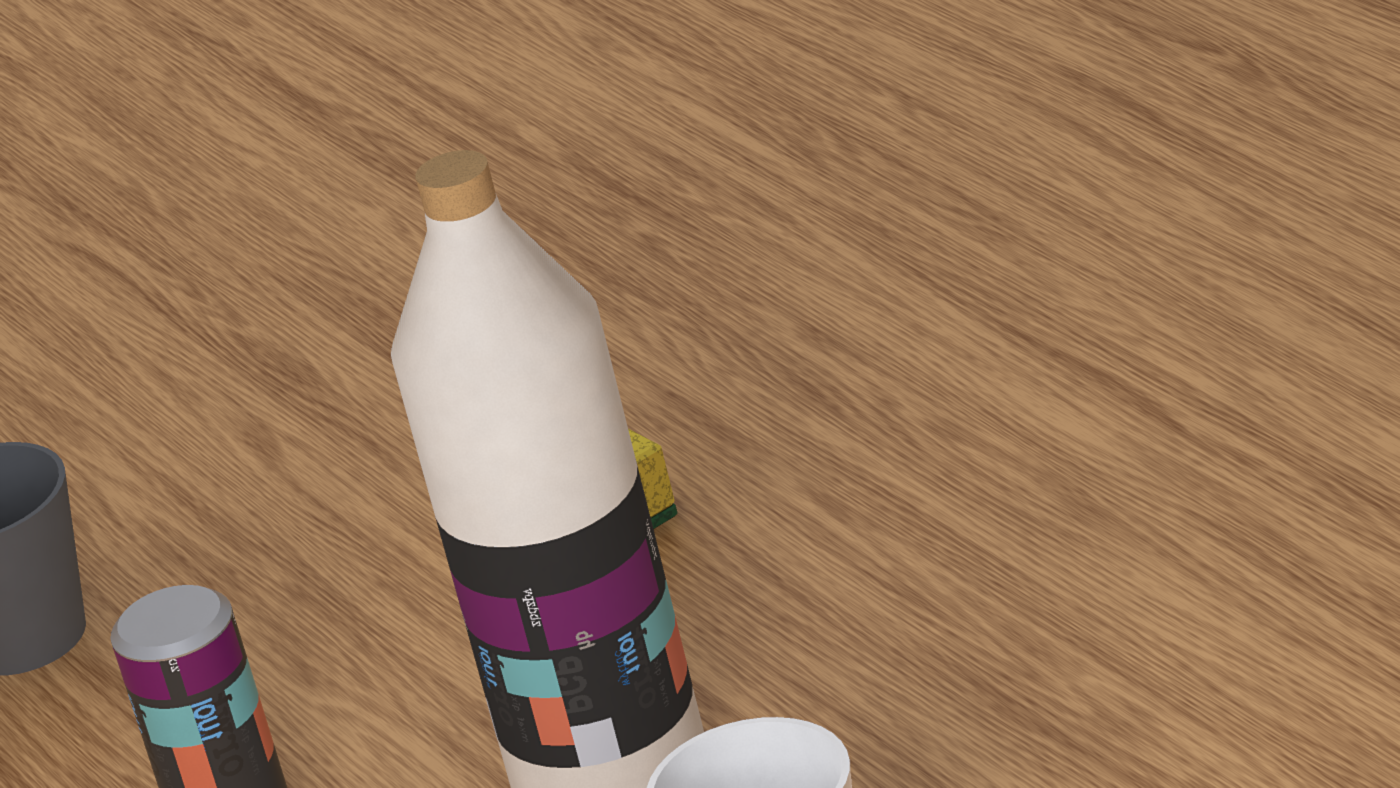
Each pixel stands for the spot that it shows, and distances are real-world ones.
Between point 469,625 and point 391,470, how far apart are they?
13.24 inches

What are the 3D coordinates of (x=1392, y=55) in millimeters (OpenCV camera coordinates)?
(363, -178, 2497)

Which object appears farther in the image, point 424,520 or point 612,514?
point 424,520

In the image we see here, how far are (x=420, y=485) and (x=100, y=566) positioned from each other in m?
0.161

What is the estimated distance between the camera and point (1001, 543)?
2182 mm

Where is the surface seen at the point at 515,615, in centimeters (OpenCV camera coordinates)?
(-7.7, 9.3, 199.2)

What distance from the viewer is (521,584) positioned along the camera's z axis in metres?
1.982

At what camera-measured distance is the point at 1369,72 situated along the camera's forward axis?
2487 mm

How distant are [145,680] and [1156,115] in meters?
0.728

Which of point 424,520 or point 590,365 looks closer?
point 590,365

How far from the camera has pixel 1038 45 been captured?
101.85 inches

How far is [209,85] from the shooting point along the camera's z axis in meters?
2.753

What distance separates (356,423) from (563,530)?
0.441 metres

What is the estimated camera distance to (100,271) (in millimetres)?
2586

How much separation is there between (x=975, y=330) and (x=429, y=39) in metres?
0.524

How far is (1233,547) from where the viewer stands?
2.141 metres

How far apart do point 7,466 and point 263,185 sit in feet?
1.298

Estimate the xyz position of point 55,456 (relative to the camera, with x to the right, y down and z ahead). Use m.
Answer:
(-0.305, 0.030, 2.255)

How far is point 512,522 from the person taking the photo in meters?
1.965

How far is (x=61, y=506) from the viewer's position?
223.3 centimetres

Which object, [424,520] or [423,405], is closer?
[423,405]
